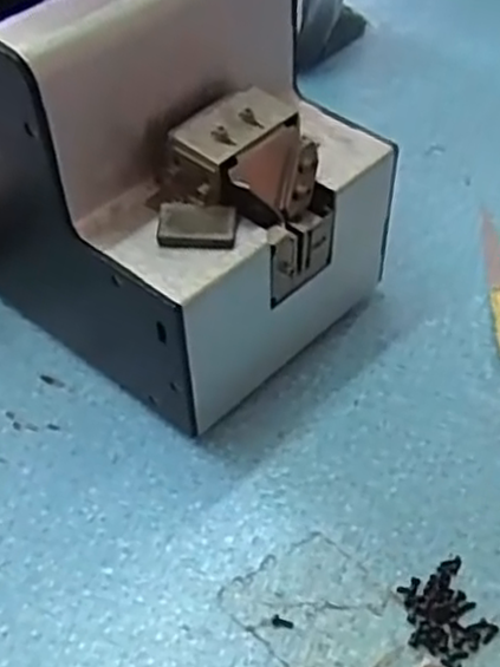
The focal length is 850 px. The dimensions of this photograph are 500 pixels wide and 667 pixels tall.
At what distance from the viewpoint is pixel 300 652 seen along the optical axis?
0.941 ft

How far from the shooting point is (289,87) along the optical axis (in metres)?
0.37

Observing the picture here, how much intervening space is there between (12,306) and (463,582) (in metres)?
0.24

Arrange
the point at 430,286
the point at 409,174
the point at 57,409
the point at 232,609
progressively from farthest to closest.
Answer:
the point at 409,174 > the point at 430,286 > the point at 57,409 > the point at 232,609

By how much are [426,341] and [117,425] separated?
0.471ft

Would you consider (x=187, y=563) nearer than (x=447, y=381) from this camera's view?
Yes

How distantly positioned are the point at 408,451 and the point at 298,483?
0.05 m

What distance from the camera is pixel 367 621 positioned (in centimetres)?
29.4

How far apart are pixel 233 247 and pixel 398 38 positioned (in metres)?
0.31

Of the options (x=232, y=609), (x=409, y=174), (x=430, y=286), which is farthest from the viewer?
(x=409, y=174)

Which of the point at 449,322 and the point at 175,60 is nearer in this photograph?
the point at 175,60

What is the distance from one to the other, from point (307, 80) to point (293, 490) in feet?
0.94

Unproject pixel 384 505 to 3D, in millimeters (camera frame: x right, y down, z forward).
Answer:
(53, 68, 328)

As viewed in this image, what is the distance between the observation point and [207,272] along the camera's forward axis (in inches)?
11.93

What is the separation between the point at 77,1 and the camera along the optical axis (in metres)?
0.29

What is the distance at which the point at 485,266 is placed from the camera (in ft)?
1.39

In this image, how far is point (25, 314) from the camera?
400 millimetres

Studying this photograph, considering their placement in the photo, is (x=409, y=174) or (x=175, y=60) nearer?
(x=175, y=60)

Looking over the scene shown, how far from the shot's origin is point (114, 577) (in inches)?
12.17

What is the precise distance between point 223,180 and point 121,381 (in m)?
0.10

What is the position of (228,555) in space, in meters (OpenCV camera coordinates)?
(-0.008, 0.084, 0.314)

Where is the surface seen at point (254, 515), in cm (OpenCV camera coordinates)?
(0.2, 7.1, 32.6)

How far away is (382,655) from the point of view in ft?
0.93
